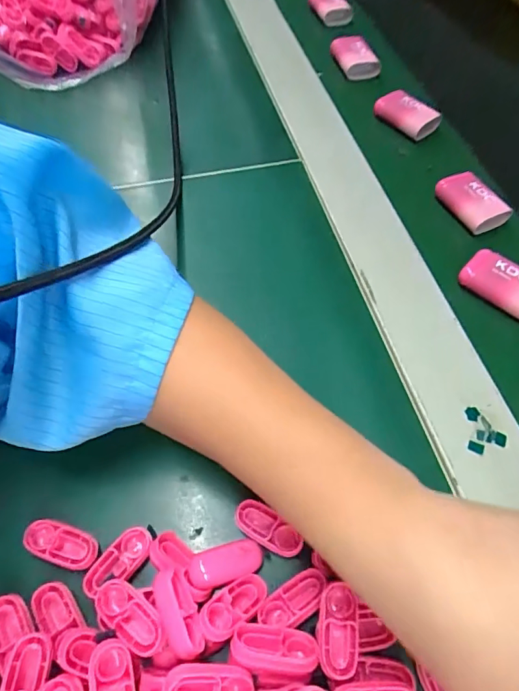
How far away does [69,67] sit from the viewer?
412mm

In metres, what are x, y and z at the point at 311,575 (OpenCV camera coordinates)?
(0.023, 0.103, 0.206)

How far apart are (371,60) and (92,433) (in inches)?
17.53

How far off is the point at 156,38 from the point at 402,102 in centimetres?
24.2

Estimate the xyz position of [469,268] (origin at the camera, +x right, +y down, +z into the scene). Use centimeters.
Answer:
(13.9, -5.1, 30.3)

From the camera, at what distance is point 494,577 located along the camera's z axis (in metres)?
0.143

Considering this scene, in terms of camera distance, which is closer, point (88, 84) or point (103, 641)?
point (103, 641)

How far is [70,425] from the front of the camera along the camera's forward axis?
20.0 cm

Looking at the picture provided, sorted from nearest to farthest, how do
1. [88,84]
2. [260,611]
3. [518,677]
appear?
1. [518,677]
2. [260,611]
3. [88,84]

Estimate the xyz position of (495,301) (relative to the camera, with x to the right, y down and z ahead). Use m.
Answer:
(0.154, -0.029, 0.300)

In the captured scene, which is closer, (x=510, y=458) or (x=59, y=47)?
(x=510, y=458)

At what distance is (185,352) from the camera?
0.630ft

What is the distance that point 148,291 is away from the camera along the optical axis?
0.202m

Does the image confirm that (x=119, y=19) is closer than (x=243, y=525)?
No

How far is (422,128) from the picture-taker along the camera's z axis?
1.284 ft

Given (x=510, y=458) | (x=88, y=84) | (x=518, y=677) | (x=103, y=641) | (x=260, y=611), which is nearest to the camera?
(x=518, y=677)

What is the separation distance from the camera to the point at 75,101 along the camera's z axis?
40.2 cm

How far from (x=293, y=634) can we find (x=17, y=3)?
1.722ft

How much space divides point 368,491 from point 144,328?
0.109m

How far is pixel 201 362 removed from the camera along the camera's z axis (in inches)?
7.53

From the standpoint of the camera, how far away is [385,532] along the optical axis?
0.154 metres

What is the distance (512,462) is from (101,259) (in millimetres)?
232
